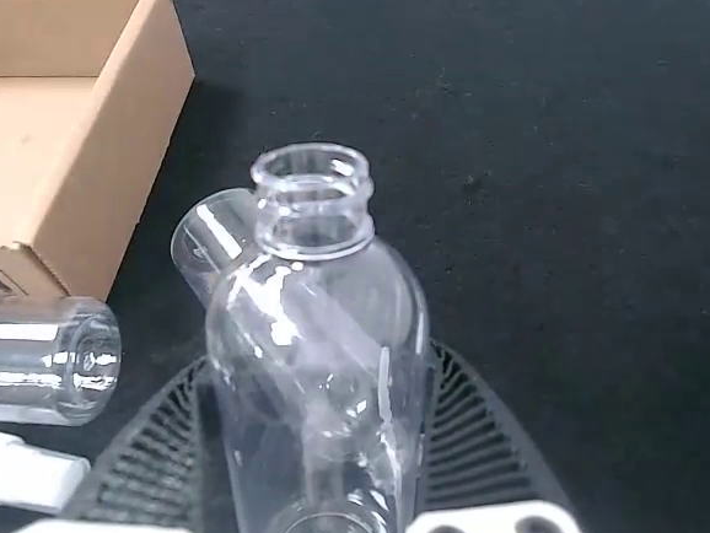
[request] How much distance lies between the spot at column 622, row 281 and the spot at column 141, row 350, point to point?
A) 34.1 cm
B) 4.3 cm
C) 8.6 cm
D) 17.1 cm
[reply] D) 17.1 cm
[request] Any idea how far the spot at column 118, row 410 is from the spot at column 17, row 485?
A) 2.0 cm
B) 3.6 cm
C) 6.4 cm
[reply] B) 3.6 cm
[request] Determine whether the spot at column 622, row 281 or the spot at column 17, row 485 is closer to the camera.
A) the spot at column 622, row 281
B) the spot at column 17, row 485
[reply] B) the spot at column 17, row 485
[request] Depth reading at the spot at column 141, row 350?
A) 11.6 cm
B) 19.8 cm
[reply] B) 19.8 cm
